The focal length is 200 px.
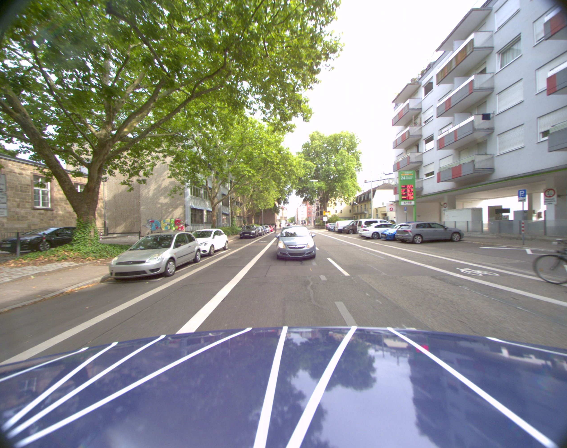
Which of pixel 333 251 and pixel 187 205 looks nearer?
pixel 333 251

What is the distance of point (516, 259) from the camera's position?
819 cm

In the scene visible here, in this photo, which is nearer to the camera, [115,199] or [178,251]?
[178,251]

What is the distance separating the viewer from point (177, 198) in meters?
26.4

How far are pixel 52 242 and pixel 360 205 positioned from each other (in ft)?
223

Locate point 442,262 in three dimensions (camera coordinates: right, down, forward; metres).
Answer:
(6.26, 1.53, 7.97)

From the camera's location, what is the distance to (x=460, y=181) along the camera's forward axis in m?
16.9

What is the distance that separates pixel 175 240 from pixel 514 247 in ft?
54.5

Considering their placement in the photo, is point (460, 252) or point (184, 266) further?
point (460, 252)

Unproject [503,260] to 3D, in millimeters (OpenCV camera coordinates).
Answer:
(8952, 1479, 8191)

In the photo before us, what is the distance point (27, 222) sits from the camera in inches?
735

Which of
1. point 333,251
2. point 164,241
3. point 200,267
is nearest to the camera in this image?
point 164,241

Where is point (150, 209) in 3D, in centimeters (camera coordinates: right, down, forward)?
(-1727, -184, 2660)

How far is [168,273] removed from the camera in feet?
21.4

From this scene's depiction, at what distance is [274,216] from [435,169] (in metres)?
58.5

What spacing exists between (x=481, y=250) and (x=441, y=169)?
937 centimetres

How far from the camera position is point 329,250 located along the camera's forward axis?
11.9 m

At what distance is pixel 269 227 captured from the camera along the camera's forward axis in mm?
39892

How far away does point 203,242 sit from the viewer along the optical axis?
1083 centimetres

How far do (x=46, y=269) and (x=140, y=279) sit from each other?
4950 mm

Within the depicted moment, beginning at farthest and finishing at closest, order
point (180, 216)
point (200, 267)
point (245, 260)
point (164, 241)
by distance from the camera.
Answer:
point (180, 216), point (245, 260), point (200, 267), point (164, 241)

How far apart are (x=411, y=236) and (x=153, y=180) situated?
2928cm

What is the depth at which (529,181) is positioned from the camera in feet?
41.1
